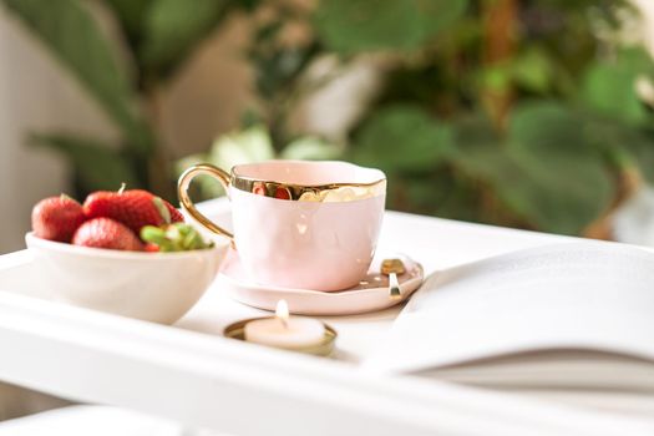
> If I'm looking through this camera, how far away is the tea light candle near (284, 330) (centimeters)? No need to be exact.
76 cm, roughly.
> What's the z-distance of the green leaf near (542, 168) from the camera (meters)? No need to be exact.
Maybe 1.64 m.
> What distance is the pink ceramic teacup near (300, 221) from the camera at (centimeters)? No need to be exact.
Around 82 cm.
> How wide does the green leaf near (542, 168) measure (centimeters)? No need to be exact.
roughly 13 cm
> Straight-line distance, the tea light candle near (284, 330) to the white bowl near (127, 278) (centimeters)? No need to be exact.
Roughly 9 cm.
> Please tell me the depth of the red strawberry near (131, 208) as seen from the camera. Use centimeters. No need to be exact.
About 80 cm.
